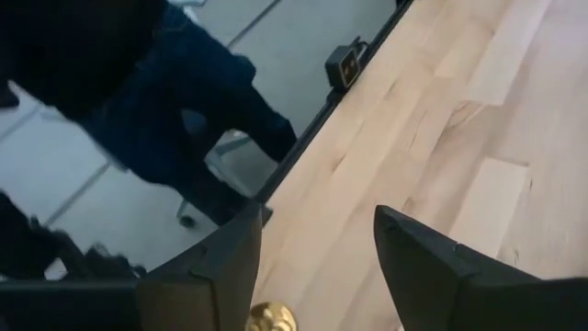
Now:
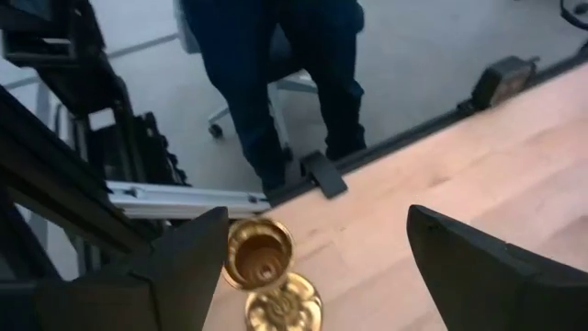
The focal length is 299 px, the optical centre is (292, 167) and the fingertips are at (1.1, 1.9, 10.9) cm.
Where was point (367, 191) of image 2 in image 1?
[288, 204]
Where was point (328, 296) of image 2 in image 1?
[294, 304]
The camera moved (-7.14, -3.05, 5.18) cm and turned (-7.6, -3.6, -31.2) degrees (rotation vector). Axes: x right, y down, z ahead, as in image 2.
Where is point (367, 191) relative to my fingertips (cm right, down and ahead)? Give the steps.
In image 1: (288, 204)
Lens distortion: small
Without the rotation = (288, 204) rotated by (7.6, 3.6, 31.2) degrees = (298, 164)
Parallax in x = 298 - 367 = -69 px
Pixels from centre = 298 - 292 = 6 px
Depth = (focal length * move right - pixels from centre * move ahead) / parallax = (299 * (-7.14) - 6 * 5.18) / (-69) = (-2134.86 - 31.08) / (-69) = -2165.94 / (-69) = 31.4 cm
Right of the camera = (x - centre x) * depth / focal length = (367 - 292) * 31.4 / 299 = 7.9 cm
Down from the camera = (y - centre y) * depth / focal length = (191 - 167) * 31.4 / 299 = 2.5 cm
Offset = (right, down, depth) - fingertips = (7.9, 2.5, 31.4) - (1.1, 1.9, 10.9) = (6.8, 0.6, 20.5) cm
If I closed now, would that point be between the fingertips? no
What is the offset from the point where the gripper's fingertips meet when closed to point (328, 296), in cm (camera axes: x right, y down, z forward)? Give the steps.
In image 1: (294, 304)
Lens distortion: small
Without the rotation = (294, 304) rotated by (7.6, 3.6, 31.2) degrees = (254, 247)
Parallax in x = 254 - 328 = -74 px
Pixels from centre = 254 - 292 = -38 px
Depth = (focal length * move right - pixels from centre * move ahead) / parallax = (299 * (-7.14) - (-38) * 5.18) / (-74) = (-2134.86 - (-196.84)) / (-74) = -1938.02 / (-74) = 26.2 cm
Right of the camera = (x - centre x) * depth / focal length = (328 - 292) * 26.2 / 299 = 3.2 cm
Down from the camera = (y - centre y) * depth / focal length = (296 - 167) * 26.2 / 299 = 11.3 cm
Offset = (right, down, depth) - fingertips = (3.2, 11.3, 26.2) - (1.1, 1.9, 10.9) = (2.1, 9.4, 15.3) cm
If I closed now, would that point be between the fingertips? no
